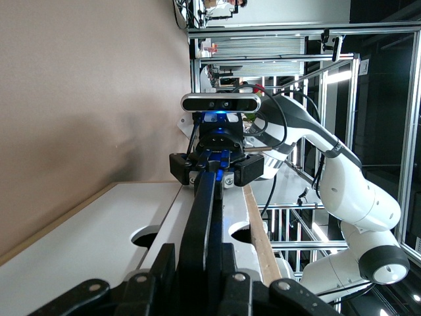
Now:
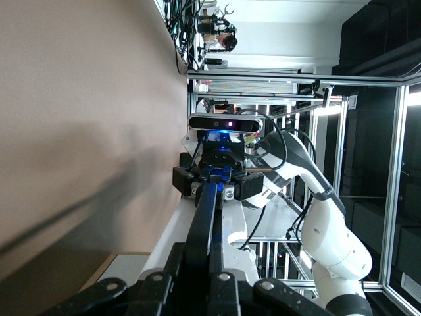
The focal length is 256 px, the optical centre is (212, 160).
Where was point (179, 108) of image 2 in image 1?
[181, 66]
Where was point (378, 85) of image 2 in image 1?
[394, 31]
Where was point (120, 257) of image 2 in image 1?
[122, 185]
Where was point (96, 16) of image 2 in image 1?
out of view
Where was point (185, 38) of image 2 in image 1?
out of view
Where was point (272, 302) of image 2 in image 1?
on the gripper
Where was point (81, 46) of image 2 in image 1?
out of view
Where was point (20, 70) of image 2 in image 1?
out of view
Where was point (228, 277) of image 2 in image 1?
on the gripper
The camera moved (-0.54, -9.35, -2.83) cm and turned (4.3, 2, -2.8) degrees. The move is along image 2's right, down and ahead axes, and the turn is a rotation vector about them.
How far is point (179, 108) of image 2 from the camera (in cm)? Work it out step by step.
Same point in image 1: (181, 66)
Lens distortion: small
Without the rotation = (181, 66) rotated by (-4.3, -2, 2.8) degrees = (177, 85)
Shift in y = 85 − 108 = -23 px
Pixels from centre = 85 − 160 = -75 px
Depth = (focal length × move down − pixels from centre × move ahead) ÷ shift = (256 × (-9.35) − (-75) × (-2.83)) ÷ (-23) = (-2393.6 − 212.25) ÷ (-23) = -2605.85 ÷ (-23) = 113.3 cm
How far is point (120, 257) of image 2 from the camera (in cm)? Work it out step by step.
Same point in image 1: (122, 185)
Lens distortion: small
Without the rotation = (122, 185) rotated by (-4.3, -2, 2.8) degrees = (109, 200)
Shift in y = 200 − 257 = -57 px
Pixels from centre = 200 − 160 = 40 px
Depth = (focal length × move down − pixels from centre × move ahead) ÷ shift = (256 × (-9.35) − 40 × (-2.83)) ÷ (-57) = (-2393.6 − (-113.2)) ÷ (-57) = -2280.4 ÷ (-57) = 40.0 cm
